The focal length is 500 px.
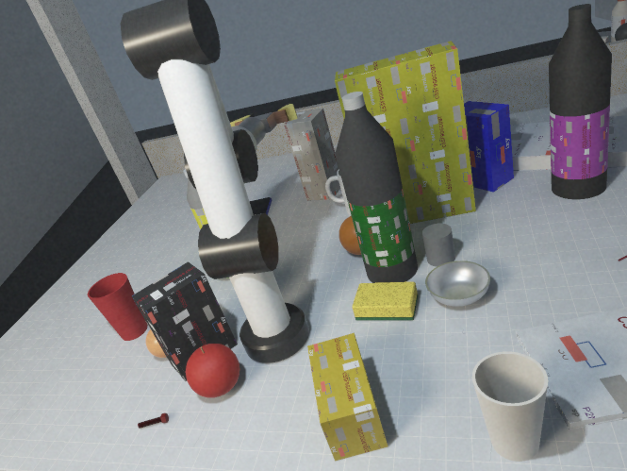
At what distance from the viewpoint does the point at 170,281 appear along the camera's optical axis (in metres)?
0.735

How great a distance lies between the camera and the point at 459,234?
2.953 feet

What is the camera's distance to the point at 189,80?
1.936ft

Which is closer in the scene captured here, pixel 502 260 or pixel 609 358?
pixel 609 358

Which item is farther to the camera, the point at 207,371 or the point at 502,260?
the point at 502,260

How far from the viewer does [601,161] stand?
0.859 m

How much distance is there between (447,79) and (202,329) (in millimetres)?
562

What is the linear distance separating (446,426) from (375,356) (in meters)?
0.148

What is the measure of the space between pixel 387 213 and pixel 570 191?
14.59 inches

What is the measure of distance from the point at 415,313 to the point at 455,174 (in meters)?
0.296

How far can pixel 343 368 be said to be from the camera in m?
0.603

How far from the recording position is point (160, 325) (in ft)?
2.322

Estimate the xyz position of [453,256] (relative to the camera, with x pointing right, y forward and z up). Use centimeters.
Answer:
(23.2, 83.3, -3.5)

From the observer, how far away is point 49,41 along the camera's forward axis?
2.062 metres

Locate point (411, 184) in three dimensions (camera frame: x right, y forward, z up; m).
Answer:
(0.181, 0.928, 0.094)

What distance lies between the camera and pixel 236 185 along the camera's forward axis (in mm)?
648
